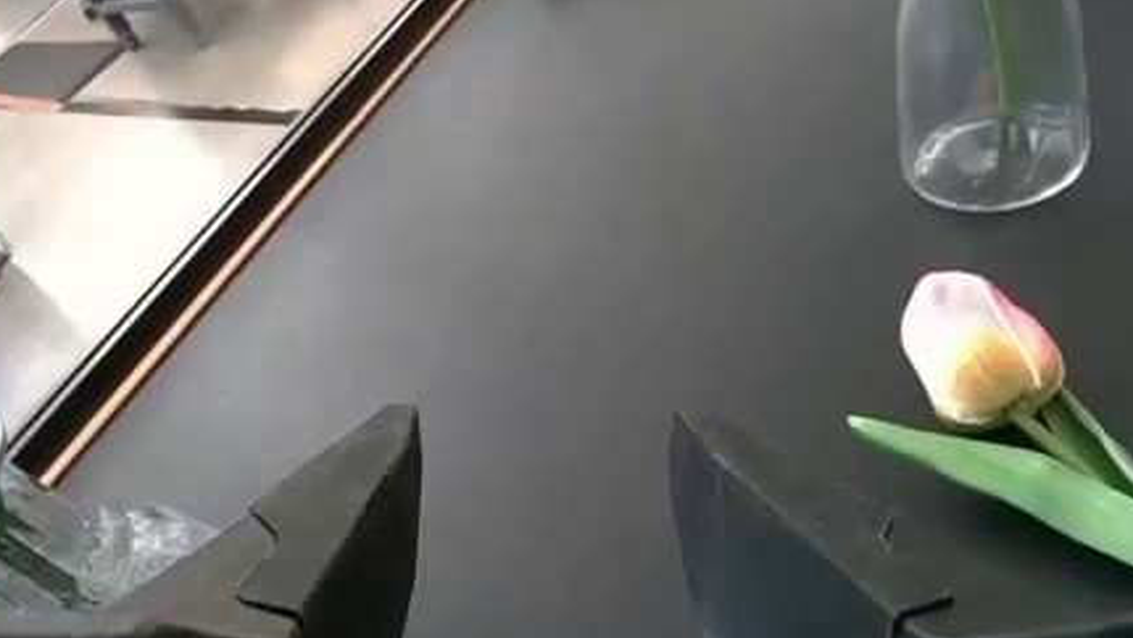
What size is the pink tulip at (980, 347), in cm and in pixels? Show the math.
Real size ≈ 4.3 cm
Edge pixels: (943, 272), (1013, 411)
Size in the image = √((1013 - 943)² + (411 - 272)²) = 156 px
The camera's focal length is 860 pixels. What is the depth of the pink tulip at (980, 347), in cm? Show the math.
Distance = focal length · real size / size in the image = 860 · 4.3 / 156 = 23.7 cm
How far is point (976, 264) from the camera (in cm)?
28.7
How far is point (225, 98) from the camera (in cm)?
320.0
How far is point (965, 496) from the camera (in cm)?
23.9
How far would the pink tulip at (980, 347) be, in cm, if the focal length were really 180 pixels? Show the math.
Distance = focal length · real size / size in the image = 180 · 4.3 / 156 = 5.0 cm
